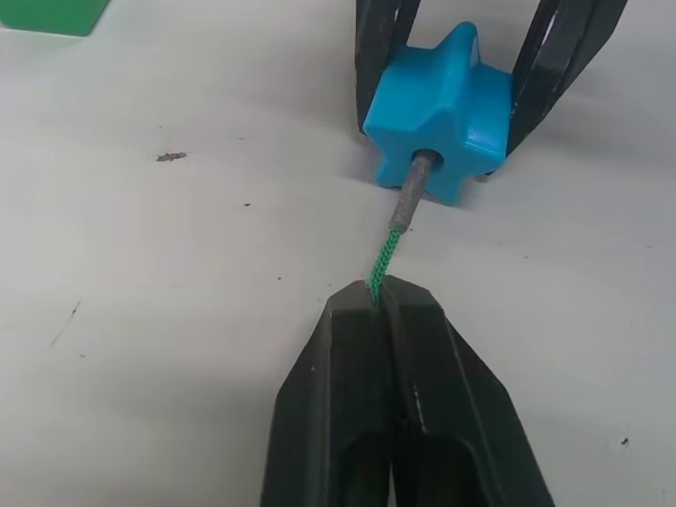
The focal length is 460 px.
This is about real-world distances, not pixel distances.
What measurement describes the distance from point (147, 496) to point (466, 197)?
96 millimetres

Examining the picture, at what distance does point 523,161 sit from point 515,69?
2.5cm

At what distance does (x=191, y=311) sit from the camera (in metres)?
0.097

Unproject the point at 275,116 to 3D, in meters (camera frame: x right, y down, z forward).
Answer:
(-0.017, -0.038, 0.126)

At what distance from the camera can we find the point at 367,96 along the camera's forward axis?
0.366ft

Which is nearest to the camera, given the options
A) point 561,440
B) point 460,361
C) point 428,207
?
point 460,361

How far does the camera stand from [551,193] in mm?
119

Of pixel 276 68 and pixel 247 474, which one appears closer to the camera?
pixel 247 474

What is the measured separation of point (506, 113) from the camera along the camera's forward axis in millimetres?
102

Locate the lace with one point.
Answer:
(381,254)

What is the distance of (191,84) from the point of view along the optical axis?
13.0cm

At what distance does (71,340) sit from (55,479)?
0.087ft

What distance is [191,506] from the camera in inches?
3.13

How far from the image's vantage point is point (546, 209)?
0.116m

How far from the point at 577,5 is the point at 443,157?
0.041 m

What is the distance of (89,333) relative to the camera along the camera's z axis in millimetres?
94

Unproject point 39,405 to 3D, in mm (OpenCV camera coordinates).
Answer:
(-58, 30, 87)

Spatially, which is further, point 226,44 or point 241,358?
point 226,44
